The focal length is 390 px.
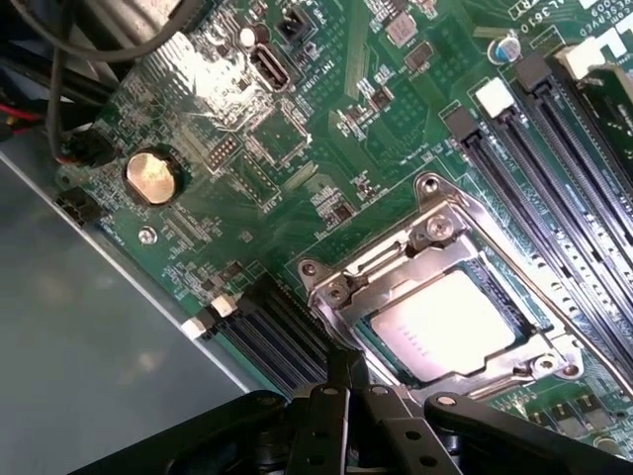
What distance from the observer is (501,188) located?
126 mm

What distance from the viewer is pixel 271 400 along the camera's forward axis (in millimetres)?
100

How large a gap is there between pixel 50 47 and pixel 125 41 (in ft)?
0.111

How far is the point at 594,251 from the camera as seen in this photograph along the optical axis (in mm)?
128

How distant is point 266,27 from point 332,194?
0.058m

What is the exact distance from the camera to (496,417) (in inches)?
3.57

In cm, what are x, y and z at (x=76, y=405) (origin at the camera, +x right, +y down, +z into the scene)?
(-8.5, 5.8, 13.7)

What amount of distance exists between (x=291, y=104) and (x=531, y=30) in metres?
0.074

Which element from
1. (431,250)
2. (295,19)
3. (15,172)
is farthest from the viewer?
(15,172)

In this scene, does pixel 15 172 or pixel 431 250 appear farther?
pixel 15 172

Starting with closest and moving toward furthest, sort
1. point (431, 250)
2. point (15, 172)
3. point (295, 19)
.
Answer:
point (295, 19), point (431, 250), point (15, 172)

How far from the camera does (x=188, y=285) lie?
17.3cm

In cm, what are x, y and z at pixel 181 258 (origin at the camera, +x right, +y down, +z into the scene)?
(-5.8, 0.7, 16.7)

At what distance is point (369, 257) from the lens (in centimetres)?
14.3

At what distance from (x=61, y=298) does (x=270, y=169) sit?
94 millimetres

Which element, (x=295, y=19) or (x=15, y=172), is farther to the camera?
(x=15, y=172)

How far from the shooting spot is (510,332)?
14.2 centimetres

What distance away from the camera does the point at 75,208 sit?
0.154 meters

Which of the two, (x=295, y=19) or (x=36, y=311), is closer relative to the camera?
(x=295, y=19)

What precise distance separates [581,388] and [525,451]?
102 millimetres

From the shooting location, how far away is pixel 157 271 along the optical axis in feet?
0.567

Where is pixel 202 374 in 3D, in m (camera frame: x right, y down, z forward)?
(-0.050, 0.058, 0.171)

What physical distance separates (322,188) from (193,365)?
0.097 meters
